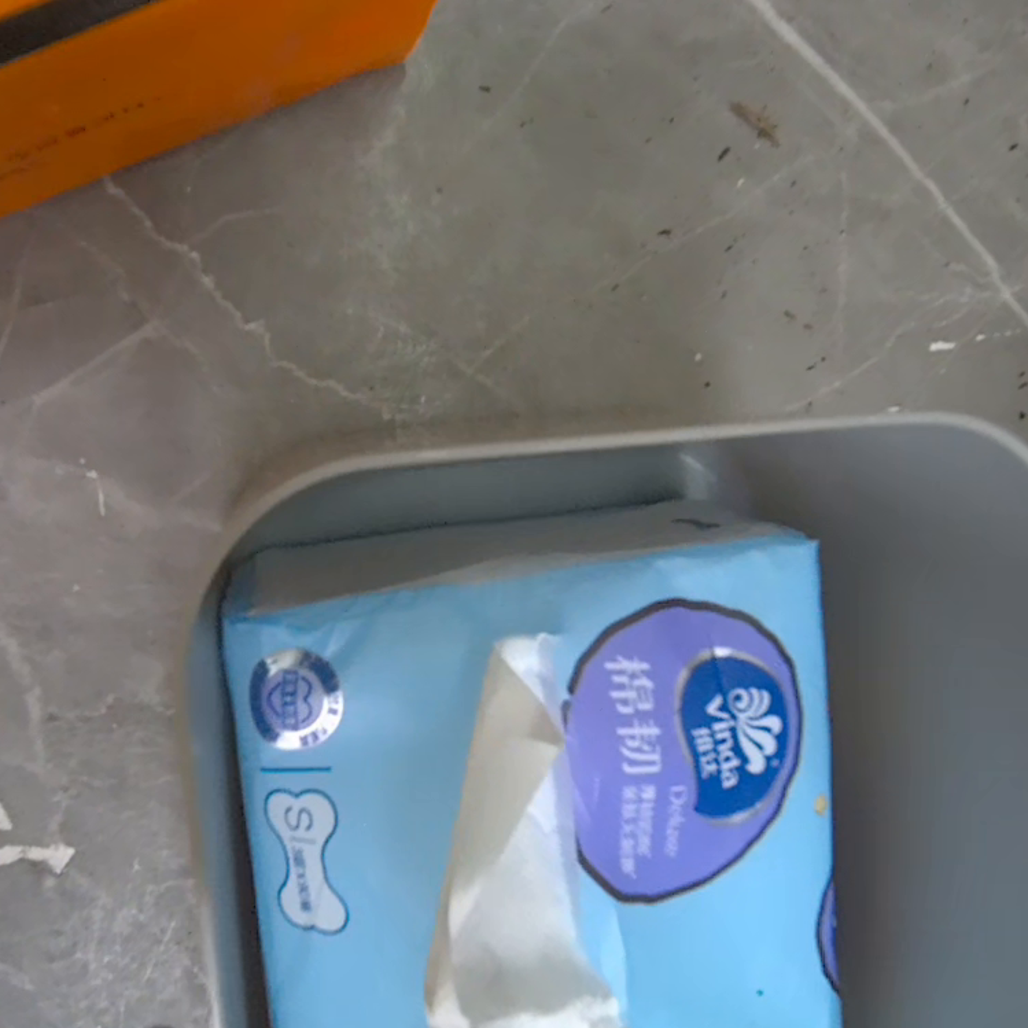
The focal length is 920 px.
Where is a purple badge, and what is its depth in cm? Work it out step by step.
Position in the image: (688, 702)
Edges: (682, 600), (682, 891)
Span in pixels = 891 − 600 = 291 px
Physical span ≈ 4.4 cm
Depth = focal length × physical span / span in pixels = 920 × 4.4 / 291 = 13.9 cm
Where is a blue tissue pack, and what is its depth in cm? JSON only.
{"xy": [669, 599], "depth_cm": 14.3}
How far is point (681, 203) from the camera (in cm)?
19.5
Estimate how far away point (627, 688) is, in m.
0.14
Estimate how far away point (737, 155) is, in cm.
19.5
